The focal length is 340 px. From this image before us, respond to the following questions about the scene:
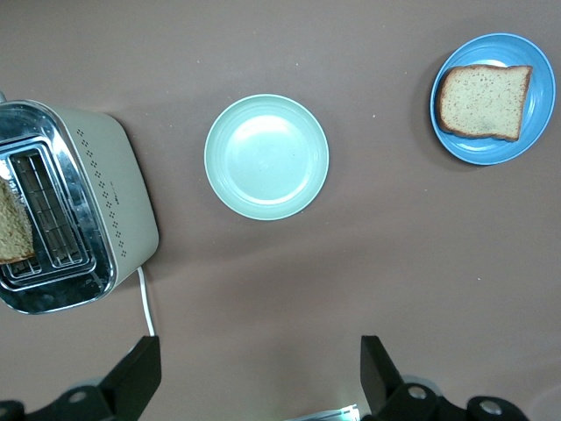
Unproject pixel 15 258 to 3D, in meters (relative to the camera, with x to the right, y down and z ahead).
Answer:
(-0.312, 0.051, 0.392)

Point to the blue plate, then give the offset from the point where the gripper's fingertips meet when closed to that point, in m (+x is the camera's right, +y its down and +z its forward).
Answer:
(491, 151), offset (0.355, -0.167, 0.394)

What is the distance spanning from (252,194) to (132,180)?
186 millimetres

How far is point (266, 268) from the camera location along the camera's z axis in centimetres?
60.2

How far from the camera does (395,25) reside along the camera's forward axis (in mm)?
527

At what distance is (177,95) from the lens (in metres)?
0.540

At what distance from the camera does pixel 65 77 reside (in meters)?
0.531

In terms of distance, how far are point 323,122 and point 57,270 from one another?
0.428 meters

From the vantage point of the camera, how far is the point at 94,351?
627mm

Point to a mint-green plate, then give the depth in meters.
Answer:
[266,157], 0.558 meters

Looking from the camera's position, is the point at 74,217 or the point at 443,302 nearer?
the point at 74,217

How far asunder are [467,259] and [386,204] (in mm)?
183

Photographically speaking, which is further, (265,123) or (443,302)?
(443,302)

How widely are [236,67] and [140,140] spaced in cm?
19.5

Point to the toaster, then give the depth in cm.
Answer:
(114, 202), 44.1 cm

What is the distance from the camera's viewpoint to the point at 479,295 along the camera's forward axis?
0.619 m

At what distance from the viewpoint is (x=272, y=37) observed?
1.726 feet

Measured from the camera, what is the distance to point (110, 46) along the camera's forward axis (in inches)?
20.61

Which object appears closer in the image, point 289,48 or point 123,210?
point 123,210

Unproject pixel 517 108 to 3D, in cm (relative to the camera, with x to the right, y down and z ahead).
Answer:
(36.9, -16.7, 53.0)
